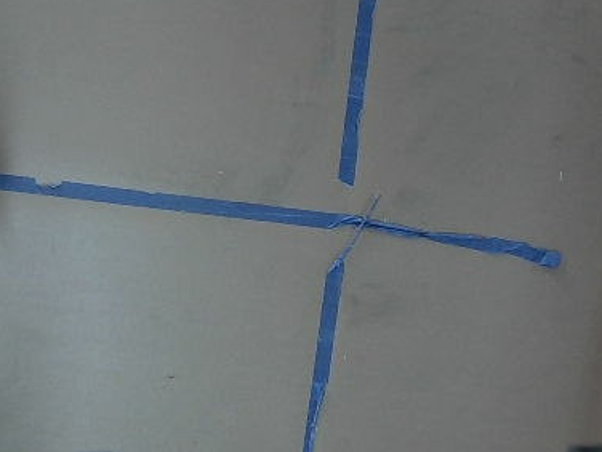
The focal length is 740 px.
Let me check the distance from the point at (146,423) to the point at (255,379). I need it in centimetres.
Around 7.4 centimeters, point to point.
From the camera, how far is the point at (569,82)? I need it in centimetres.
It's roughly 44.4 centimeters from the lens.
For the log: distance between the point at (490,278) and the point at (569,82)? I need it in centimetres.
~12.5 centimeters
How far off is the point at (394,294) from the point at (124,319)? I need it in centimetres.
They're about 16.6 centimeters apart.
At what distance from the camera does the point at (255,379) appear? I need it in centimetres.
Looks like 46.1 centimeters.
